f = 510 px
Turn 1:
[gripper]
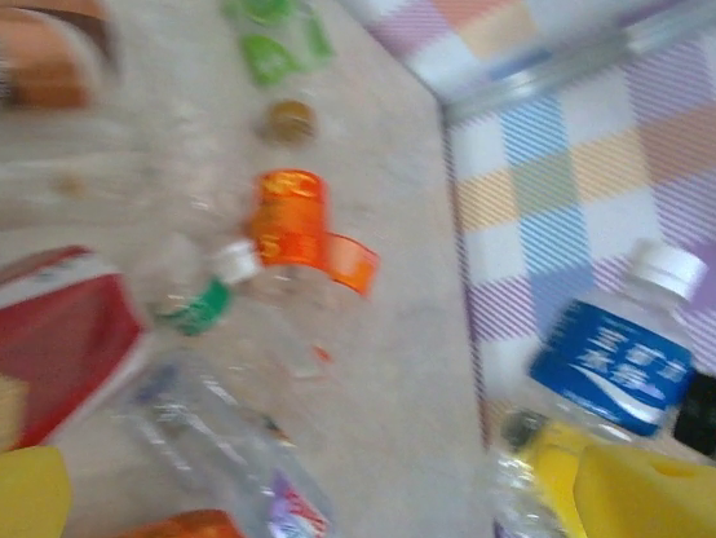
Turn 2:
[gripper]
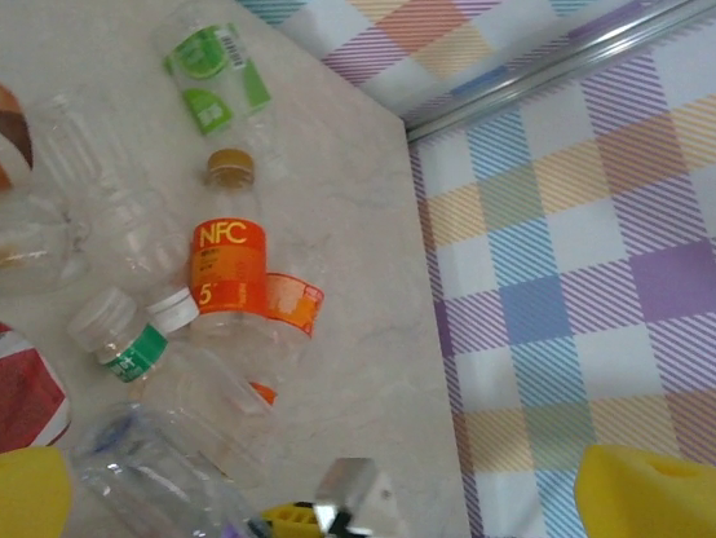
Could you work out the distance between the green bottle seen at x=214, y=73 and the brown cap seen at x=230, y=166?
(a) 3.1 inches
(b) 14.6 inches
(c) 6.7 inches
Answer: (a)
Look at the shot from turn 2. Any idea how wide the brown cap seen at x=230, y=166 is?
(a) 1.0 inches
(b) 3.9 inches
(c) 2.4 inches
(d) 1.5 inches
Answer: (d)
